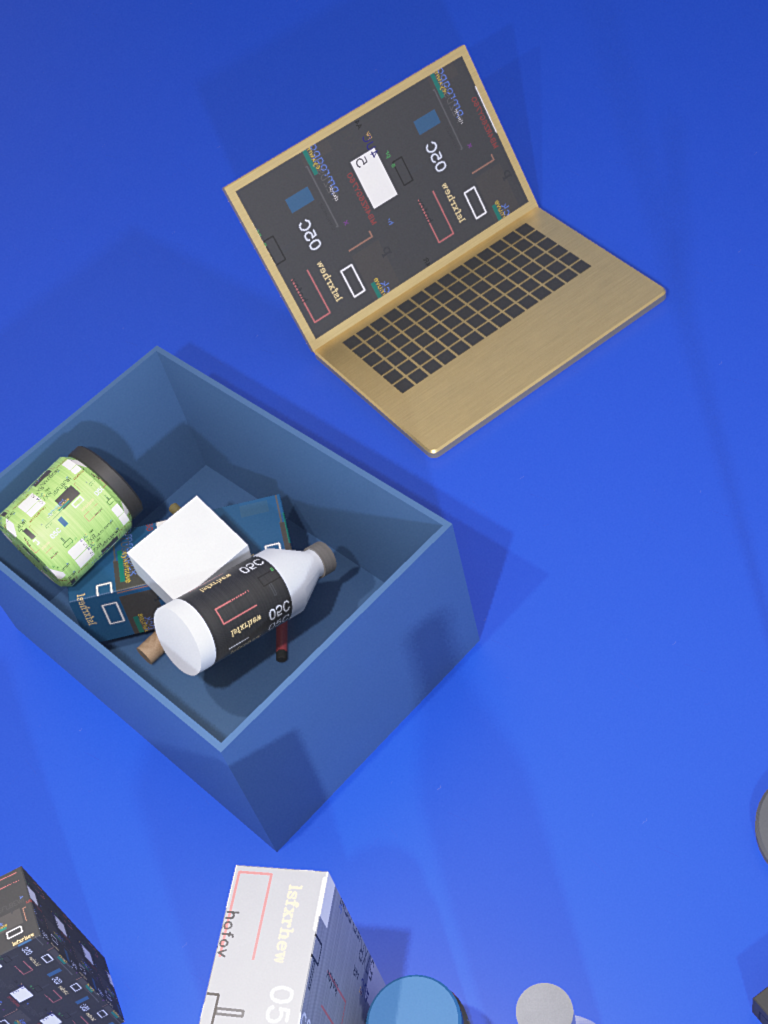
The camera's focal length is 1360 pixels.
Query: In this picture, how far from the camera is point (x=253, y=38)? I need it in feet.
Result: 6.4
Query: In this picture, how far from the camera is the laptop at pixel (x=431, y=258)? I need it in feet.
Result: 5.0
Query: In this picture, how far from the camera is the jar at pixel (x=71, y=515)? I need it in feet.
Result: 3.8
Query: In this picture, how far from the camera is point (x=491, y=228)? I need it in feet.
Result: 5.1
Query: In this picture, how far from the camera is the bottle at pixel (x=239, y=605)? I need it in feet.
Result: 3.7
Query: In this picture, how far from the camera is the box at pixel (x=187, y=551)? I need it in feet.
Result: 3.8
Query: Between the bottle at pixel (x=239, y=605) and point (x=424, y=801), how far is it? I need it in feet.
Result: 0.7
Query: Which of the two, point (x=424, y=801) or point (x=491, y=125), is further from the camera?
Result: point (x=491, y=125)
